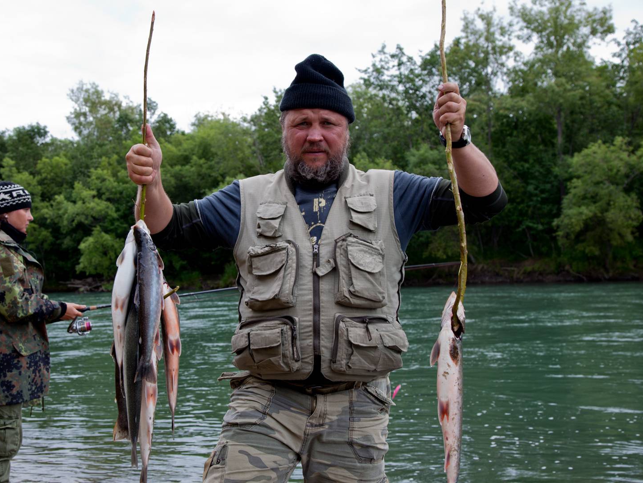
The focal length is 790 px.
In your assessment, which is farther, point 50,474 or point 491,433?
point 491,433

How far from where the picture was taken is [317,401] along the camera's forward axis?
3.20 metres

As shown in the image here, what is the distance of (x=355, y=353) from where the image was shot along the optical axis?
3.10 metres

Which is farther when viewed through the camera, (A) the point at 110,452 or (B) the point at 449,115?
(A) the point at 110,452

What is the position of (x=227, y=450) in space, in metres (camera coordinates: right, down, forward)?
(-0.37, 0.81, 3.04)

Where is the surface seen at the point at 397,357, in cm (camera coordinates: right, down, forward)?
(31, 47, 323)

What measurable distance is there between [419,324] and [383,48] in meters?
33.1

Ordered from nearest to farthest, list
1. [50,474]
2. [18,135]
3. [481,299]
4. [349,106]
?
1. [349,106]
2. [50,474]
3. [481,299]
4. [18,135]

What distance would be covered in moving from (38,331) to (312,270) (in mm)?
2400

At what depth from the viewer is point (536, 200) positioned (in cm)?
4316

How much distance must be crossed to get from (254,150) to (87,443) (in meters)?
41.6

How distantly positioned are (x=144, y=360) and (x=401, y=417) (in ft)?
24.1

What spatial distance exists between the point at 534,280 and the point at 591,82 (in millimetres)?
12208

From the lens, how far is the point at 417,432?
28.6ft

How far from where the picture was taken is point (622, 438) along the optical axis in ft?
27.2

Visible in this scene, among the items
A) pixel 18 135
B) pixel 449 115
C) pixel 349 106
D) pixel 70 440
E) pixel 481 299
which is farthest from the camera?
pixel 18 135

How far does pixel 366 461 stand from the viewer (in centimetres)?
317

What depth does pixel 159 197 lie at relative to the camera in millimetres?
3265

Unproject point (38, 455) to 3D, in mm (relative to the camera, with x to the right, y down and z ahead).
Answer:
(-2799, 2120, 7666)

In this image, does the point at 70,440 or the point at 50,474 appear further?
the point at 70,440

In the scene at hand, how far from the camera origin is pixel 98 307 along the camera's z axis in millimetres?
6057

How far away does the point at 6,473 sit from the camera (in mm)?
4628

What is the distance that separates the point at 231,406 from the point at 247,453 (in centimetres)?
29
